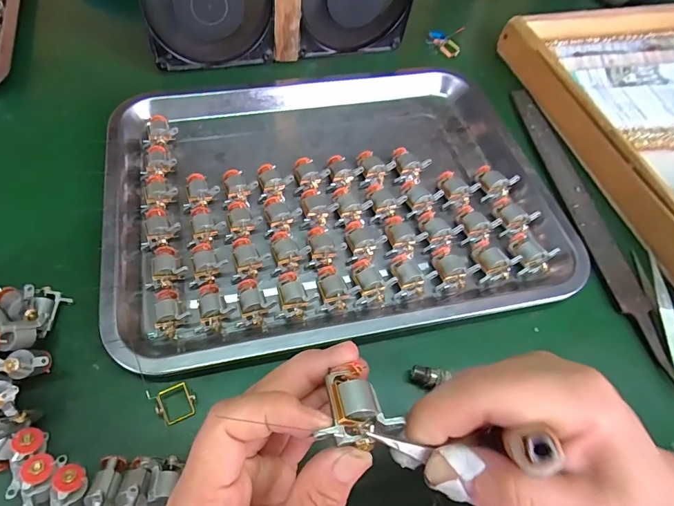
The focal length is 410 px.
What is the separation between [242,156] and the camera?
0.360 m

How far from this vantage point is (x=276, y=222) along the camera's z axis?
1.028 ft

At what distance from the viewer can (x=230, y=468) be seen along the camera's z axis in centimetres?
14.5

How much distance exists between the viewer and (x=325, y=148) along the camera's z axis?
1.238 feet

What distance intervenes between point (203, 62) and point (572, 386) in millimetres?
425

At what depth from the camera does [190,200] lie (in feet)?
1.028

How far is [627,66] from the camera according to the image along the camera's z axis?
44.5cm

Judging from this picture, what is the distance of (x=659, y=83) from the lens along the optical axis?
1.450ft

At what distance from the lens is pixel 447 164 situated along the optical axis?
0.384 m

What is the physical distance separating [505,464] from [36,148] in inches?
17.39

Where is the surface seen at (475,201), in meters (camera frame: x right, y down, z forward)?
(0.117, -0.044, 0.361)

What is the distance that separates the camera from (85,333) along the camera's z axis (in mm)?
261

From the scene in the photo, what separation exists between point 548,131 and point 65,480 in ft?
1.528

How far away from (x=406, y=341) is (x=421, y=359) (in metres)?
0.016

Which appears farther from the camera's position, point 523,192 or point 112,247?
point 523,192

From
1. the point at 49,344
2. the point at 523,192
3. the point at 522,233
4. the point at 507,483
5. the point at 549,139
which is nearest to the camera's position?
the point at 507,483

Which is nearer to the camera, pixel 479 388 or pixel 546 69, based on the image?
pixel 479 388

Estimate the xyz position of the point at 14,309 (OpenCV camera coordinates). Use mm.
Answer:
(-199, 35, 234)

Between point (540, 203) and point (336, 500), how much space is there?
0.295 m

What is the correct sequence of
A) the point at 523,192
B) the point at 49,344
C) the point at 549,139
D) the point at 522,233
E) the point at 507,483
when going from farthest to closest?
the point at 549,139
the point at 523,192
the point at 522,233
the point at 49,344
the point at 507,483

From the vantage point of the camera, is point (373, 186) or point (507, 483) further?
point (373, 186)

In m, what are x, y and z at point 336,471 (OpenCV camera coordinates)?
(-0.001, 0.080, 0.150)

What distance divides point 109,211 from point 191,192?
0.062m
